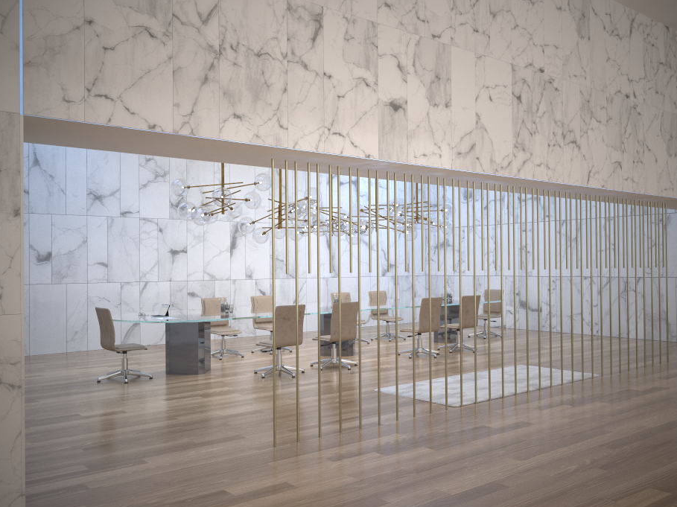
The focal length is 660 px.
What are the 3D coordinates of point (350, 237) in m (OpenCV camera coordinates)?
(0.11, -0.15, 6.16)

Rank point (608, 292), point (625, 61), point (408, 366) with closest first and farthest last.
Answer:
point (625, 61), point (408, 366), point (608, 292)

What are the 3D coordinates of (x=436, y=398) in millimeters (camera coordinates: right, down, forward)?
(1118, 1651, 7485)

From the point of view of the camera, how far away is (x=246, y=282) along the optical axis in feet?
47.2

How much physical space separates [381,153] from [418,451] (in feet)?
8.65

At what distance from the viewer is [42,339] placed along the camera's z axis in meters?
11.7

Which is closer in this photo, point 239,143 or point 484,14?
point 239,143

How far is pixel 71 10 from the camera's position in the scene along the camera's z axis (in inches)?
171

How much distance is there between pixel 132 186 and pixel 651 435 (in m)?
10.1

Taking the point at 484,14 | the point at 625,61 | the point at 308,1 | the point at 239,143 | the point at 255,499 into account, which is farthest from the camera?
the point at 625,61

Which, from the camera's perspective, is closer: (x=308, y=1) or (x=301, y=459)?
(x=301, y=459)

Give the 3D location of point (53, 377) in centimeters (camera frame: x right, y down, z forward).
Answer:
(-400, 174, 929)

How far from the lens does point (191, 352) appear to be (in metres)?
9.41

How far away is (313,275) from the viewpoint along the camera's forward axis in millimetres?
15503

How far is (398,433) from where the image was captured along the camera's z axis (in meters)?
5.99

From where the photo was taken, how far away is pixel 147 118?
466cm

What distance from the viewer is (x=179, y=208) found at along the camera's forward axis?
31.6ft

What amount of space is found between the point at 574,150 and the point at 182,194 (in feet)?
18.3

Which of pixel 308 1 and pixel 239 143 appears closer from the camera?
pixel 239 143

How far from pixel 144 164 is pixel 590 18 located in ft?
27.8

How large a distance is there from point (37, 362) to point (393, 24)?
320 inches

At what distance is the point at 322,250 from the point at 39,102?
1161 cm

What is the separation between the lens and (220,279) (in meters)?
14.0
